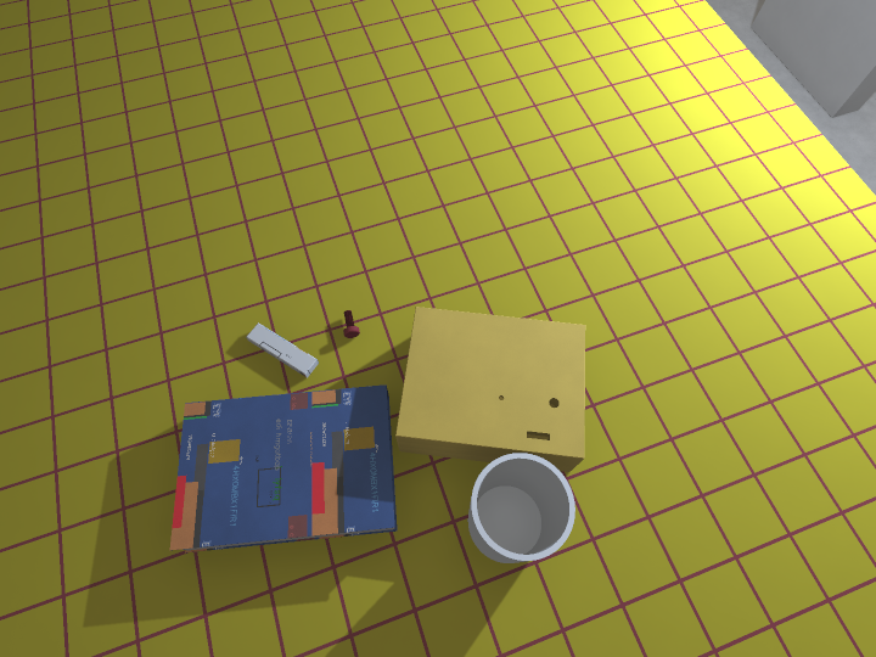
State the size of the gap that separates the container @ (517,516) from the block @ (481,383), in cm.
1.3cm

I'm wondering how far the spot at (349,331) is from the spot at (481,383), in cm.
14.2cm

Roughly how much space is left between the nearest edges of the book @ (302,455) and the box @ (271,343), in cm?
2.4cm

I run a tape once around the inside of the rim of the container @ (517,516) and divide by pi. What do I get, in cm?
6.2cm

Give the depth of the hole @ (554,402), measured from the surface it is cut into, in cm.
1.5cm

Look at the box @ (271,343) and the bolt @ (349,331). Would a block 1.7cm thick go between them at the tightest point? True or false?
true

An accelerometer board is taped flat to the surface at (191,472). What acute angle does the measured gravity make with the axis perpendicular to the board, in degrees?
0 deg

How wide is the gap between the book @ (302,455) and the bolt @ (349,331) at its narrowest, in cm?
6.0cm

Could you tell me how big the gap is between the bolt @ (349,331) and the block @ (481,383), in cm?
5.4cm

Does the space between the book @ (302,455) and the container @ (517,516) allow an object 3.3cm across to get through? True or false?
true

